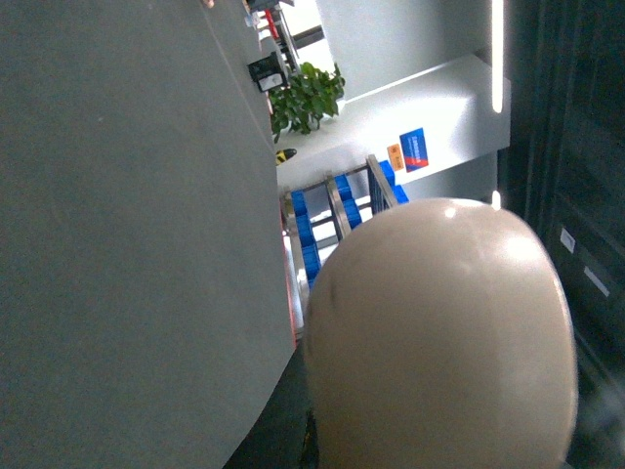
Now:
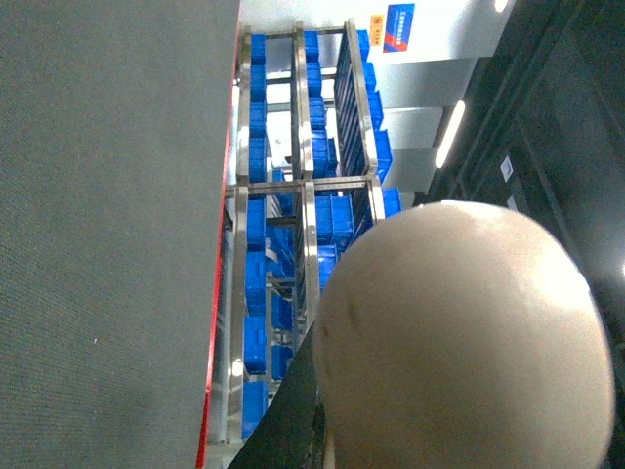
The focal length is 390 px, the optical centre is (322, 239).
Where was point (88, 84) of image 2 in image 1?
[197, 325]
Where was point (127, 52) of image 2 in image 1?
[213, 288]
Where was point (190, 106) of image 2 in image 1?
[257, 298]
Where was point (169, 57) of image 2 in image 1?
[237, 272]
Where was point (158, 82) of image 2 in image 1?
[234, 295]
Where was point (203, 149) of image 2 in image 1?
[272, 326]
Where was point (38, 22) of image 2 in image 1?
[170, 304]
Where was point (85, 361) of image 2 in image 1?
out of view
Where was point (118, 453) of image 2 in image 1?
out of view
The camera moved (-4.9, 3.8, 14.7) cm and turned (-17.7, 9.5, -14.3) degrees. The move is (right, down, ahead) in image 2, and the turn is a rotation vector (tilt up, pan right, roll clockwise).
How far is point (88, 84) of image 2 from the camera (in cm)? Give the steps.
Match in image 1: (197, 325)
Lens distortion: small
Corrected for the turn = (197, 325) rotated by (17.7, -9.5, 14.3) degrees = (119, 162)
Shift in y = 162 − 84 = 78 px
Pixels from centre = 162 − 239 = -77 px
Depth = (focal length × move down − pixels from centre × move ahead) ÷ shift = (390 × 3.8 − (-77) × 14.7) ÷ 78 = (1482 − (-1131.9)) ÷ 78 = 2613.9 ÷ 78 = 33.5 cm
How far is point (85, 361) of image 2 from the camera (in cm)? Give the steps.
Match in image 1: out of view, so can't triangulate
Estimated depth ≈ 30.2 cm
